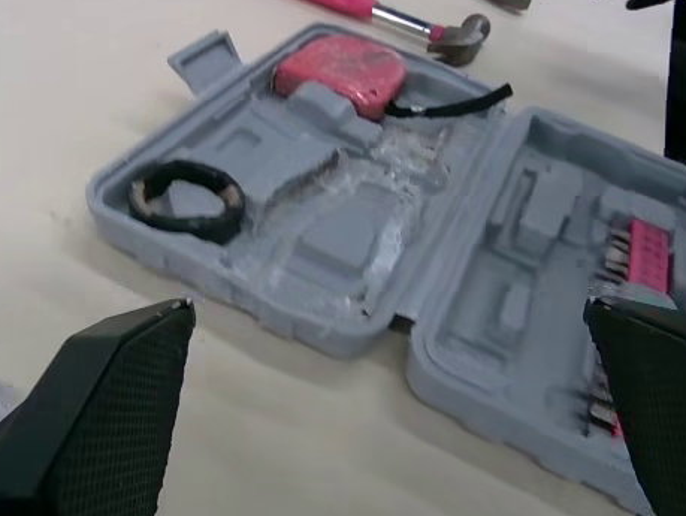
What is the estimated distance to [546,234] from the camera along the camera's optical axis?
9.59 inches

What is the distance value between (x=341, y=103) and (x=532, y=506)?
0.196m

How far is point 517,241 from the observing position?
24.5 cm

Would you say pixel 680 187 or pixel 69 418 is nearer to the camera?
pixel 69 418

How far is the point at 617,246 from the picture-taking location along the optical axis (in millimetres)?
253

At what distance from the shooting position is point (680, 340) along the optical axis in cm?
7.5

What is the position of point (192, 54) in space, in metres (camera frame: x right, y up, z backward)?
(-0.066, 0.089, -0.258)

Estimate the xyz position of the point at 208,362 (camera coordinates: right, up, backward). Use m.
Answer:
(-0.043, -0.033, -0.188)

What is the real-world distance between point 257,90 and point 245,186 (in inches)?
3.00

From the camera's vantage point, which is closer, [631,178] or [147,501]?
[147,501]

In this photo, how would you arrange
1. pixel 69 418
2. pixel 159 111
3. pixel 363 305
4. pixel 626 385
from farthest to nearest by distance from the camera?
pixel 159 111
pixel 363 305
pixel 626 385
pixel 69 418

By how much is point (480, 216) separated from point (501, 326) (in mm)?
53

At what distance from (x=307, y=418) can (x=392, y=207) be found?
10.6 cm

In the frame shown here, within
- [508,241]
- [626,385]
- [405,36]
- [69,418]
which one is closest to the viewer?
[69,418]

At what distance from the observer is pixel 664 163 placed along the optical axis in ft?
0.978

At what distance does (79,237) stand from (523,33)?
36.3 cm

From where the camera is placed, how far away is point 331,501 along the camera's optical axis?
162 mm

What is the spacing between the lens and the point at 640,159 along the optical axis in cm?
30.1

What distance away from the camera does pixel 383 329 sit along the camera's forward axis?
194mm

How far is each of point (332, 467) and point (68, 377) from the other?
116 mm

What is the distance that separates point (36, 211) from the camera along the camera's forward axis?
220mm

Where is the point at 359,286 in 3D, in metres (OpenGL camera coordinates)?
(0.005, -0.010, -0.216)

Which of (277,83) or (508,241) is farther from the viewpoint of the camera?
(277,83)
